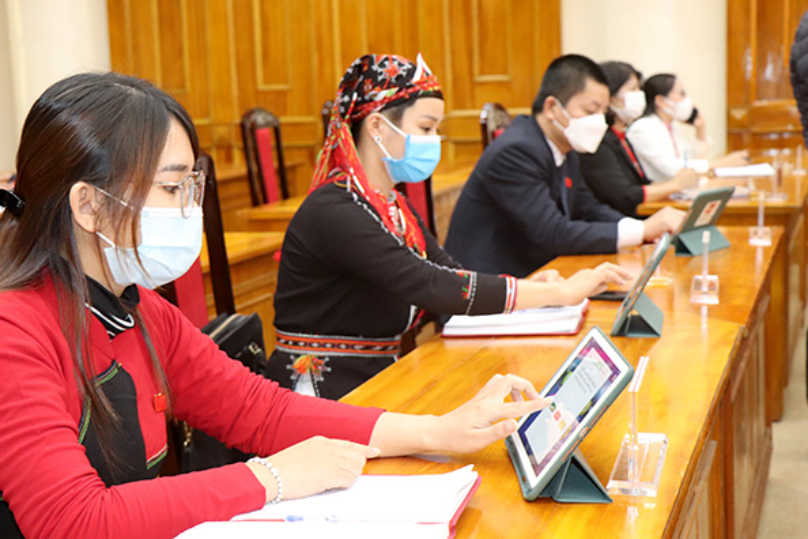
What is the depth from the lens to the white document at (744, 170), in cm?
432.4
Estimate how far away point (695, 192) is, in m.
3.91
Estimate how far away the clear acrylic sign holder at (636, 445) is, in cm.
126.6
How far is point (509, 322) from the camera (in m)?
2.02
